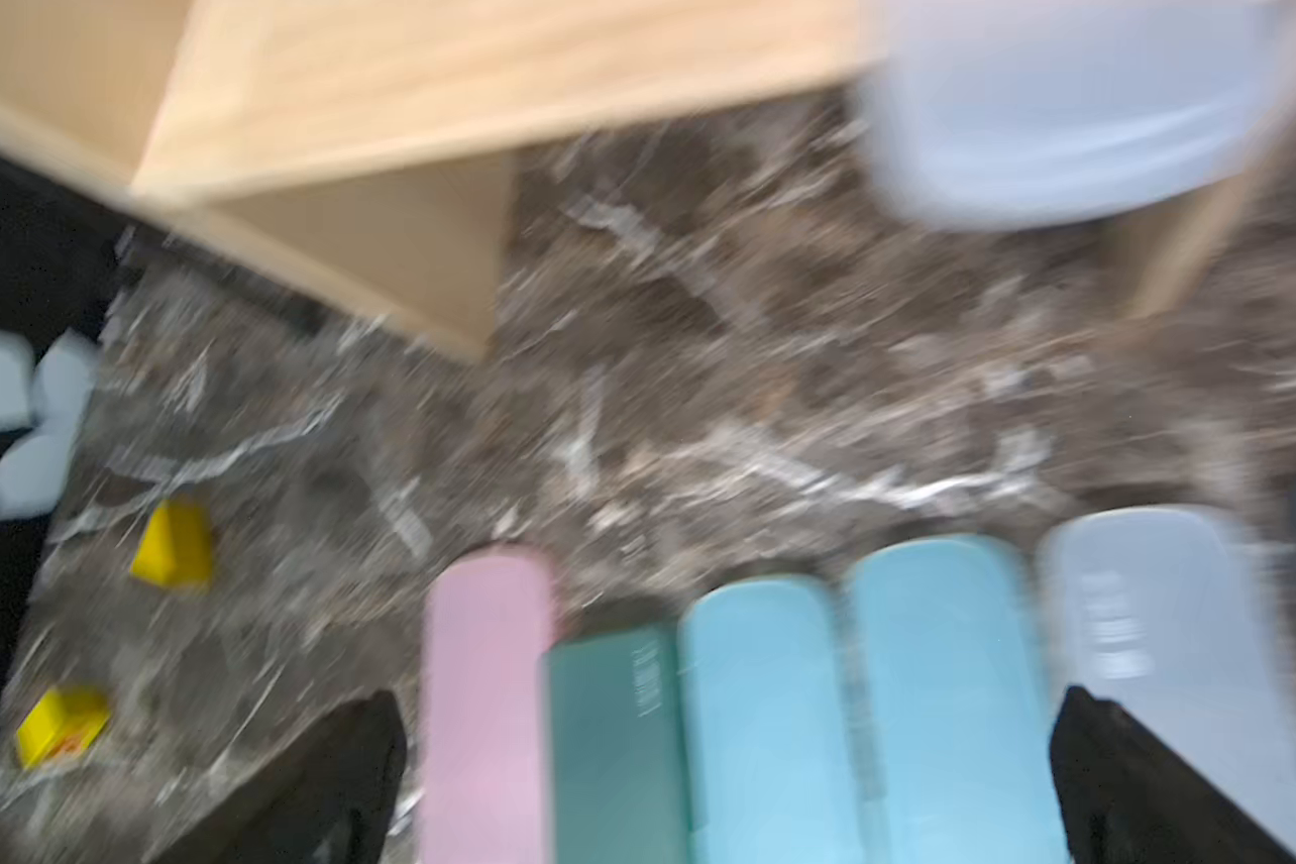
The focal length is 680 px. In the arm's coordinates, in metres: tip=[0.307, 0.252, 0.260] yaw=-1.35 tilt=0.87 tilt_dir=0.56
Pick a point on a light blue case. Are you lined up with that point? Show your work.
Light blue case: at (776, 794)
Going straight down, the gripper lands at: (913, 641)
Gap right in the image ≈ -0.065 m
Gap up in the image ≈ -0.061 m
Image right, in the arm's axes = (cos(yaw), sin(yaw)) = (cos(-1.35), sin(-1.35)) = (0.219, -0.976)
Image up, in the arm's axes = (-sin(yaw), cos(yaw)) = (0.976, 0.219)
Move = gap right * image right + gap up * image up = -0.065 * (0.219, -0.976) + (-0.061) * (0.976, 0.219) = (-0.074, 0.050) m
Target = tip + move = (0.307, 0.252) + (-0.074, 0.050) = (0.233, 0.302) m
Length of the move = sqrt((-0.074)^2 + 0.050^2) = 0.089 m
Lined up (within 0.02 m)? 0.089 >= 0.02, so no
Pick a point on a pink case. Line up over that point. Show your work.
Pink case: at (488, 614)
Going straight down, the gripper lands at: (913, 641)
Gap right in the image ≈ -0.240 m
Gap up in the image ≈ 0.007 m
Image right, in the arm's axes = (cos(yaw), sin(yaw)) = (cos(-1.35), sin(-1.35)) = (0.219, -0.976)
Image up, in the arm's axes = (-sin(yaw), cos(yaw)) = (0.976, 0.219)
Move = gap right * image right + gap up * image up = -0.240 * (0.219, -0.976) + 0.007 * (0.976, 0.219) = (-0.046, 0.236) m
Target = tip + move = (0.307, 0.252) + (-0.046, 0.236) = (0.261, 0.488) m
Length of the move = sqrt((-0.046)^2 + 0.236^2) = 0.240 m
Lined up to begin with (within 0.02 m)? 0.240 >= 0.02, so no
